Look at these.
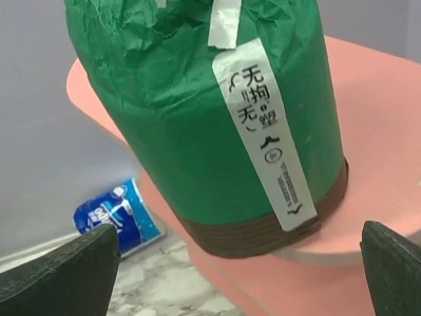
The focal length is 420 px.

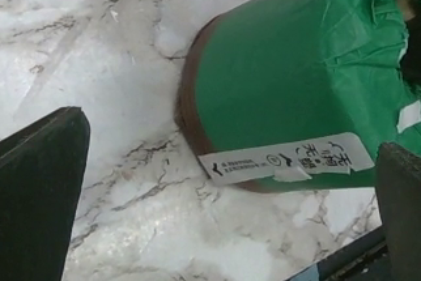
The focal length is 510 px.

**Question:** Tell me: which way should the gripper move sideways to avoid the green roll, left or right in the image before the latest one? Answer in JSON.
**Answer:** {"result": "right"}

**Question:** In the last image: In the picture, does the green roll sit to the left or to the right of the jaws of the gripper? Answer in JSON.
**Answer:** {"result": "right"}

